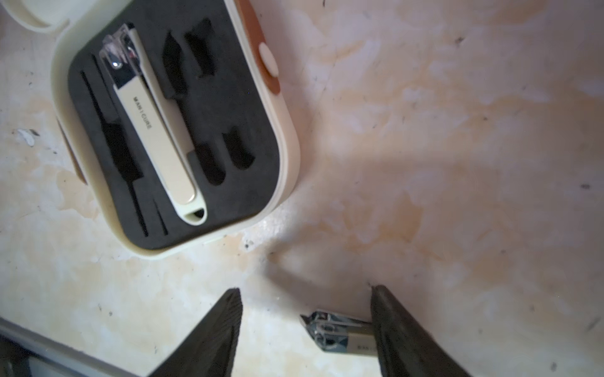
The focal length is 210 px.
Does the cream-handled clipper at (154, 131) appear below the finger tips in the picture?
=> no
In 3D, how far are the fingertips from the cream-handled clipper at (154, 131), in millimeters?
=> ~101mm
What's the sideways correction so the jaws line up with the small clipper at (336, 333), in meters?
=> 0.015m to the right
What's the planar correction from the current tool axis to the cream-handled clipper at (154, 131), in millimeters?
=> 69mm to the left and 66mm up
